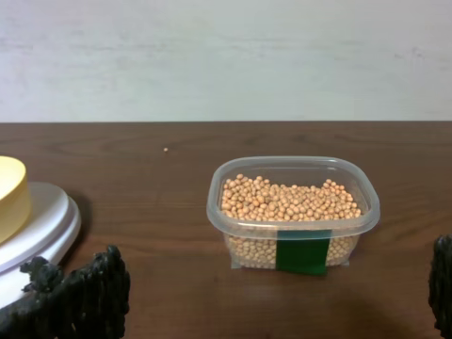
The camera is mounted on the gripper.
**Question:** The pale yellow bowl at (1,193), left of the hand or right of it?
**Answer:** Left

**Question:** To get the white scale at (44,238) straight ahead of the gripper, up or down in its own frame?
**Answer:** Down

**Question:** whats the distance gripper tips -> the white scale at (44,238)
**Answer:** 0.288m

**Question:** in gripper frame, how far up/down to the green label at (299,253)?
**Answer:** 0.114m down

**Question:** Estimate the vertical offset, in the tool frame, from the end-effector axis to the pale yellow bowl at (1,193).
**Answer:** 0.062m down

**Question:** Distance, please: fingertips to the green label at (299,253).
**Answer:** 0.189m

